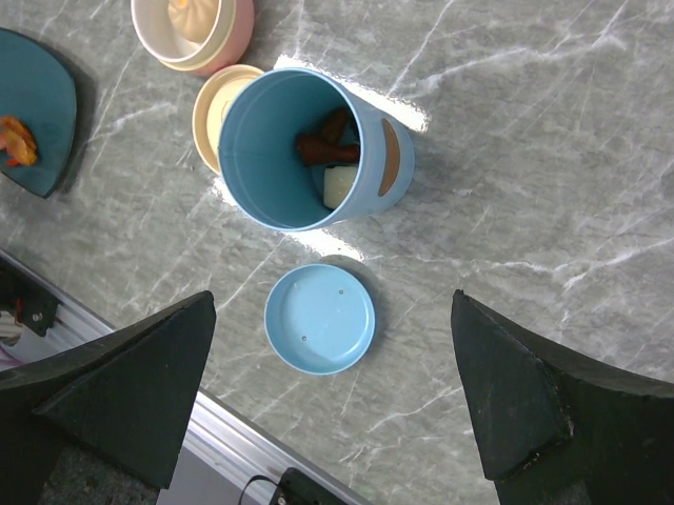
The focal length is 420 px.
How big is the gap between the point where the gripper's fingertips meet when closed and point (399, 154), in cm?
20.4

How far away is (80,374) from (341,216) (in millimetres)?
210

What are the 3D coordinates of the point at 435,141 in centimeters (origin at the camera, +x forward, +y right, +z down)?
(38.2, 8.4, -10.0)

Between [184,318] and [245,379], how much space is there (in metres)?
0.408

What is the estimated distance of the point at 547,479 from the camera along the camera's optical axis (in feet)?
0.256

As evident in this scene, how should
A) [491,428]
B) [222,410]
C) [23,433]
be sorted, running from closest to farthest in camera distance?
[23,433] → [491,428] → [222,410]

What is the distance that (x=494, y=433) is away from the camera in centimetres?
10.5

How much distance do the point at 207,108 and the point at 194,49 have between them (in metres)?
0.060

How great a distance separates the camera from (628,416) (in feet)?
0.180

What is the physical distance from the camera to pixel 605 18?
323mm

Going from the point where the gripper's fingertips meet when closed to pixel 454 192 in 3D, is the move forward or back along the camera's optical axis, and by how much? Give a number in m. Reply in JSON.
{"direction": "forward", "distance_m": 0.234}

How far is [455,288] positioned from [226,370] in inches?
11.71

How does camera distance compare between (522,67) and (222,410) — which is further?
(222,410)

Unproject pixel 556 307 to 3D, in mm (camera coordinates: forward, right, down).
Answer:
(368, 189, 51)

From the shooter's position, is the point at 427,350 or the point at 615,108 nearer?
the point at 615,108

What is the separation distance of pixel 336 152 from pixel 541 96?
181 millimetres

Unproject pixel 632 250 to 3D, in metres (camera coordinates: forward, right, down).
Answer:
(0.340, 0.239, 0.001)

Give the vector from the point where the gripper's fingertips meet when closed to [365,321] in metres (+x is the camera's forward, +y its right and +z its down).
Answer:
(0.277, 0.027, 0.055)

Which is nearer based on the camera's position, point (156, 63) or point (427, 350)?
point (427, 350)

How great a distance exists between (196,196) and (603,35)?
42.6 centimetres

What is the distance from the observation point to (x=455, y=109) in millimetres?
372

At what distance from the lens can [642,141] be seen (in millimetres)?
327

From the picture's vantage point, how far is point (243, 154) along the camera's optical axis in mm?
304

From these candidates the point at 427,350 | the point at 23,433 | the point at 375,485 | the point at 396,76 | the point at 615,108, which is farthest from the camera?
the point at 375,485

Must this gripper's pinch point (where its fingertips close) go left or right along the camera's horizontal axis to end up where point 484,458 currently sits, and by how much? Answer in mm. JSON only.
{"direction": "right", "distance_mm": 44}

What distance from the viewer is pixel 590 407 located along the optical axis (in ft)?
0.209

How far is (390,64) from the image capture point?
1.264ft
